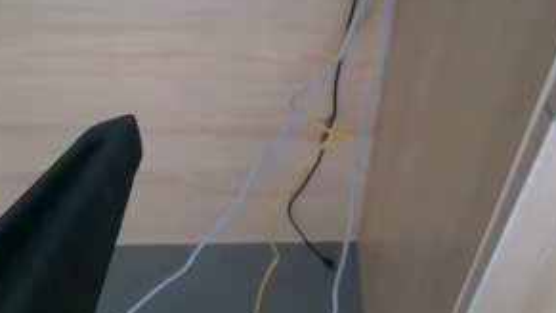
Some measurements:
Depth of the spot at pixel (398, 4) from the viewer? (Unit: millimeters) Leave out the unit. 788
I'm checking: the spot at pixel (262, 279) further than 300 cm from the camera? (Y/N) N
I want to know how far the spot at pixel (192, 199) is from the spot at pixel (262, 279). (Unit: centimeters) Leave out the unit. 19.6
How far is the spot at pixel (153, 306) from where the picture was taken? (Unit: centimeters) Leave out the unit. 113.0
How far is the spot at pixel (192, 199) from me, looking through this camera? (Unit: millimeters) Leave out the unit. 1120
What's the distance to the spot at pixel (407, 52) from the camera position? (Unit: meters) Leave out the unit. 0.744
